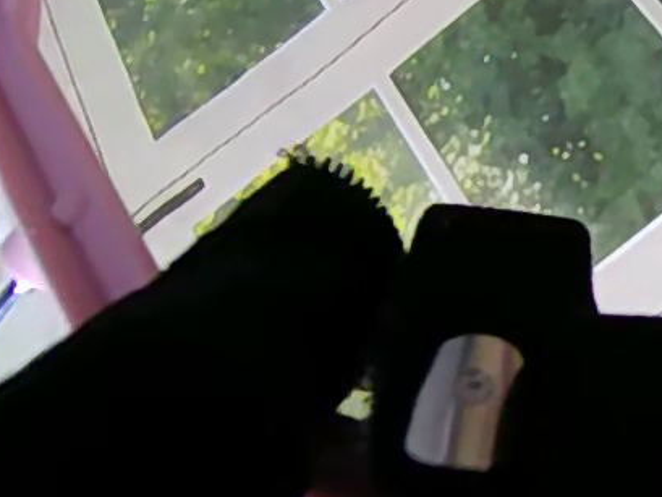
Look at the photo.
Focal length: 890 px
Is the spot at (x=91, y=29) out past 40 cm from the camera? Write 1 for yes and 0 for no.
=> 1
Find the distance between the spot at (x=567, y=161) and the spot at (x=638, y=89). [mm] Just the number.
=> 66
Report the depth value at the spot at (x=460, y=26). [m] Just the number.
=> 0.626
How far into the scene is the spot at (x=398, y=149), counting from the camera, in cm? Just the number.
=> 63.5
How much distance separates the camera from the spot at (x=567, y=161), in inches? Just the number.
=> 21.9
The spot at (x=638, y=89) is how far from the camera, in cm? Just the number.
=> 54.5
